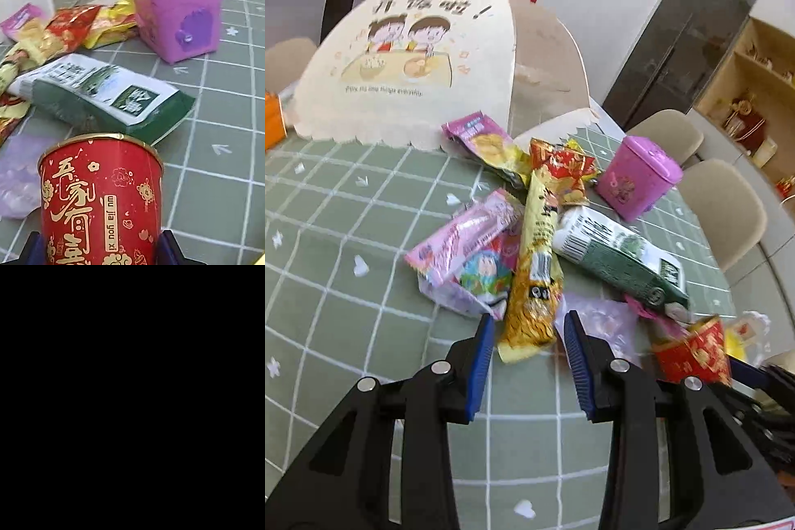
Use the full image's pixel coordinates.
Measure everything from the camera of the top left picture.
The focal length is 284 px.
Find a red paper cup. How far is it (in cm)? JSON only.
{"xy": [102, 231], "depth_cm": 11.0}
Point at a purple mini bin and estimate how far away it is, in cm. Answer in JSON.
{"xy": [176, 11], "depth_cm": 21.8}
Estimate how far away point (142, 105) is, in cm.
18.6
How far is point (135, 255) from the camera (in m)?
0.110
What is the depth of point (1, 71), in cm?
24.3
